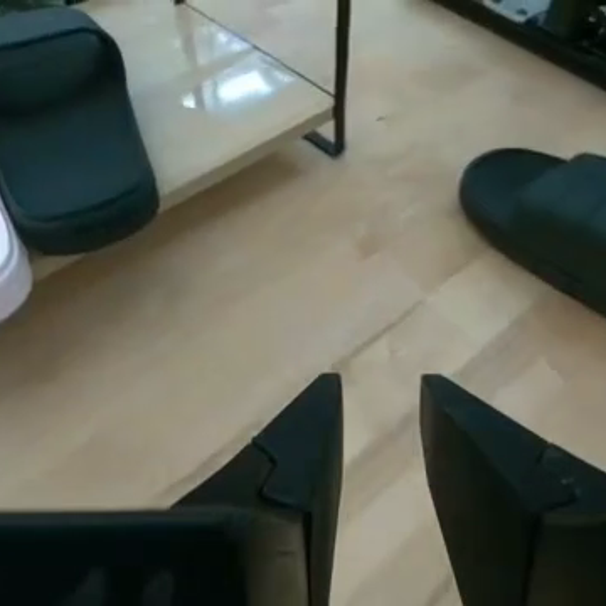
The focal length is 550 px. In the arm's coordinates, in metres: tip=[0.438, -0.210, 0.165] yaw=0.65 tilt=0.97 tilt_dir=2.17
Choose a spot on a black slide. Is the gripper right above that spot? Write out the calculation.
Black slide: pixel (41, 69)
Going straight down, the gripper lands at: (332, 565)
Offset right in the picture ≈ -0.176 m
Offset up in the picture ≈ 0.248 m
Picture right, in the arm's axes = (cos(yaw), sin(yaw)) = (cos(0.65), sin(0.65)) = (0.796, 0.605)
Picture up, in the arm's axes = (-sin(yaw), cos(yaw)) = (-0.605, 0.796)
Move = offset right × picture right + offset up × picture up = -0.176 × (0.796, 0.605) + 0.248 × (-0.605, 0.796) = (-0.290, 0.091) m
Goal = tip + move = (0.438, -0.210) + (-0.290, 0.091) = (0.148, -0.119) m
Length of the move = √((-0.290)² + 0.091²) = 0.304 m
Lined up (within 0.02 m)? 0.304 ≥ 0.02, so no
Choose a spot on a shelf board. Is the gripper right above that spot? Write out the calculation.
Shelf board: pixel (224, 106)
Going straight down, the gripper lands at: (332, 565)
Offset right in the picture ≈ -0.079 m
Offset up in the picture ≈ 0.288 m
Picture right, in the arm's axes = (cos(yaw), sin(yaw)) = (cos(0.65), sin(0.65)) = (0.796, 0.605)
Picture up, in the arm's axes = (-sin(yaw), cos(yaw)) = (-0.605, 0.796)
Move = offset right × picture right + offset up × picture up = -0.079 × (0.796, 0.605) + 0.288 × (-0.605, 0.796) = (-0.237, 0.181) m
Goal = tip + move = (0.438, -0.210) + (-0.237, 0.181) = (0.201, -0.029) m
Length of the move = √((-0.237)² + 0.181²) = 0.298 m
Lined up (within 0.02 m)? 0.298 ≥ 0.02, so no
